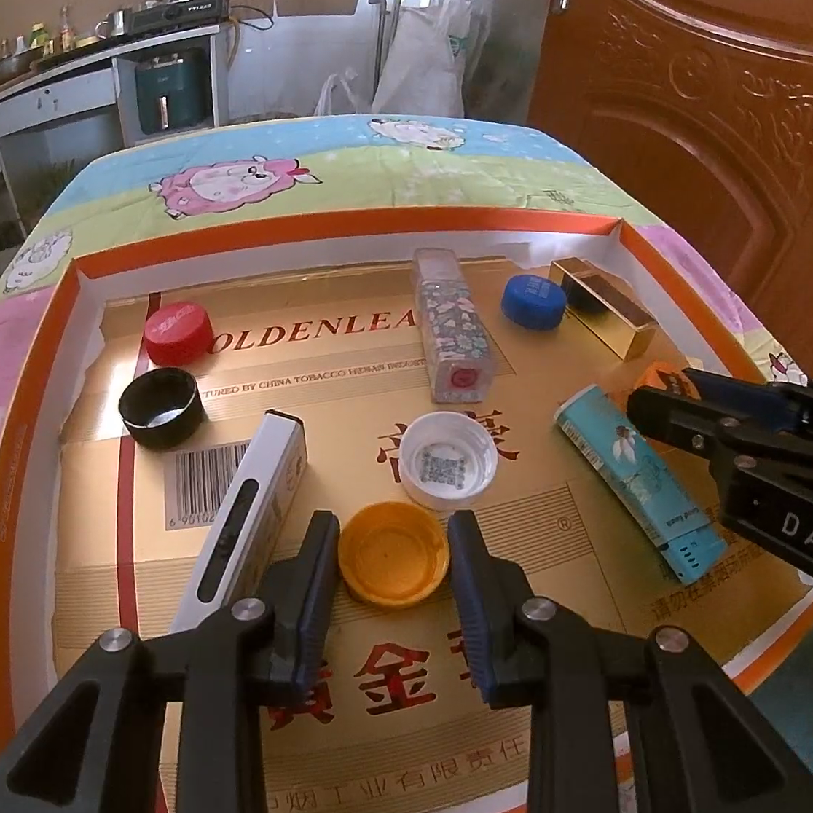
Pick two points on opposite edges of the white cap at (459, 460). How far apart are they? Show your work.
True size ≈ 3.0 cm
Edges: (399, 460), (497, 460)
Size in pixels = 497 − 399 = 98 px
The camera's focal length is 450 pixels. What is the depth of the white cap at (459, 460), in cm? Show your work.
Depth = focal length × true size / size in pixels = 450 × 3.0 / 98 = 13.8 cm
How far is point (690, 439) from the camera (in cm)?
12.6
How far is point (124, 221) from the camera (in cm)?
24.7
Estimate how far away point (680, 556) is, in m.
0.122
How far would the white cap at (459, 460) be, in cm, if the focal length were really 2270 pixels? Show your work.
Depth = focal length × true size / size in pixels = 2270 × 3.0 / 98 = 69.5 cm
